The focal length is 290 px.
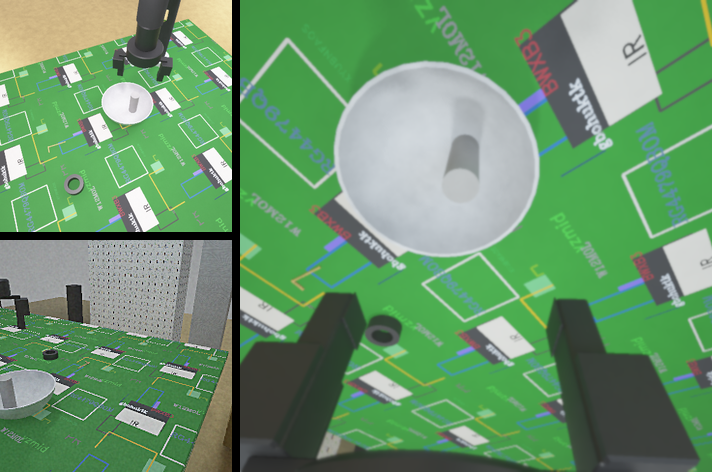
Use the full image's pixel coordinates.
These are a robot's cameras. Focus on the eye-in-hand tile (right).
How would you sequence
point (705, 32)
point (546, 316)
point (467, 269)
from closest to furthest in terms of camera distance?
point (705, 32) → point (467, 269) → point (546, 316)

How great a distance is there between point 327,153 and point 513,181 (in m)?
0.183

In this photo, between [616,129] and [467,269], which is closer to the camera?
[616,129]

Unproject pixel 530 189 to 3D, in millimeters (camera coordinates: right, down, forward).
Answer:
(45, -38, 240)

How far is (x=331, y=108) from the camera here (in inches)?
9.97

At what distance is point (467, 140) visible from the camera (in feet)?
0.815

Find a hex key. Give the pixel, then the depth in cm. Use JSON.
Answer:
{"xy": [303, 276], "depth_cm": 36.8}

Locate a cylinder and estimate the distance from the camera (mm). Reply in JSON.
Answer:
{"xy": [462, 170], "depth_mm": 196}

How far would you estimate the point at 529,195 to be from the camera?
9.49 inches

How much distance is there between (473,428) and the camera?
0.634 metres

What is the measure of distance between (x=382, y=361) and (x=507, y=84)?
46.2 centimetres

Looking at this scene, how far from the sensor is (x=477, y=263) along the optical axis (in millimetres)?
356

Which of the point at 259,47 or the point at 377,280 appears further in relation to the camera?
the point at 377,280

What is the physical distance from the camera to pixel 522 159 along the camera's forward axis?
0.244 meters

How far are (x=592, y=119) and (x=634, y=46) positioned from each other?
5.7 cm

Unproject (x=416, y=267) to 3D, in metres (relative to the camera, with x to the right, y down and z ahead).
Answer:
(-0.076, 0.041, 0.362)

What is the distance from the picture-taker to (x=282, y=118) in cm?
25.8

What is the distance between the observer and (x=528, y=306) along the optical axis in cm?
40.2

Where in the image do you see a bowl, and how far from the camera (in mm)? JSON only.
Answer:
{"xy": [413, 152], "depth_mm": 272}

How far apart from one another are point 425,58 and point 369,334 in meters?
0.360
